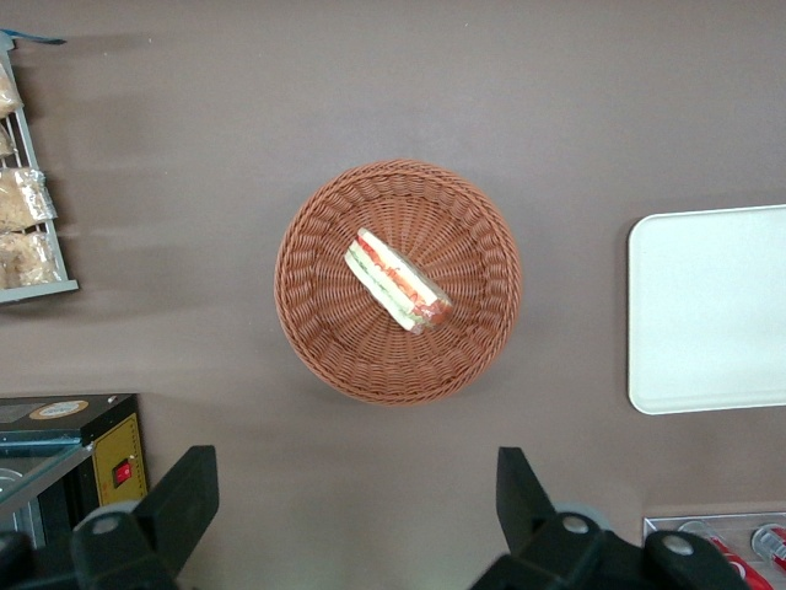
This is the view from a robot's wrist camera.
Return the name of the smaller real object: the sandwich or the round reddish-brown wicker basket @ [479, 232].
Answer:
sandwich
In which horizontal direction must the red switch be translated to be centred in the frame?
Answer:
right
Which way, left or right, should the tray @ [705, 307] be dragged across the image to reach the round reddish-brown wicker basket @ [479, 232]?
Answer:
left
